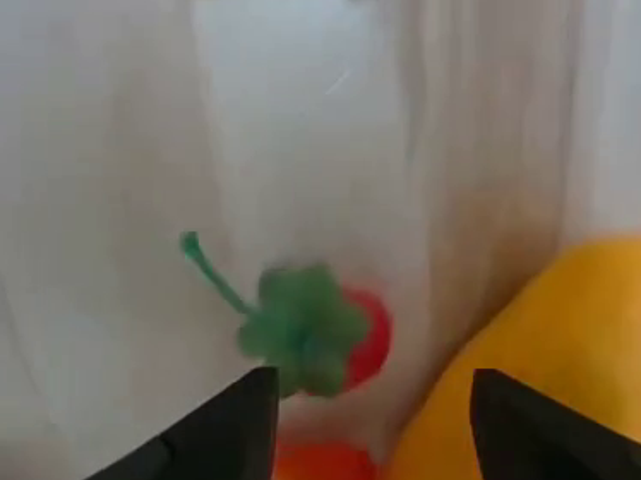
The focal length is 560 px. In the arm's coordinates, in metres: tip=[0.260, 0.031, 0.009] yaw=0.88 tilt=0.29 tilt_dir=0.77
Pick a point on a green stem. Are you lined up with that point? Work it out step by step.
Green stem: at (329, 335)
Spot straight below the gripper: (363, 369)
Error right in the image: about -0.006 m
Error up in the image: about 0.008 m
Image right, in the arm's axes = (cos(yaw), sin(yaw)) = (cos(0.88), sin(0.88)) = (0.637, 0.771)
Image up, in the arm's axes = (-sin(yaw), cos(yaw)) = (-0.771, 0.637)
Move = error right * image right + error up * image up = -0.006 * (0.637, 0.771) + 0.008 * (-0.771, 0.637) = (-0.010, 0.000) m
New position = tip + move = (0.260, 0.031) + (-0.010, 0.000) = (0.250, 0.031) m
Length of the move = sqrt((-0.010)^2 + 0.000^2) = 0.010 m
Lined up (within 0.02 m)? 0.010 < 0.02, so yes
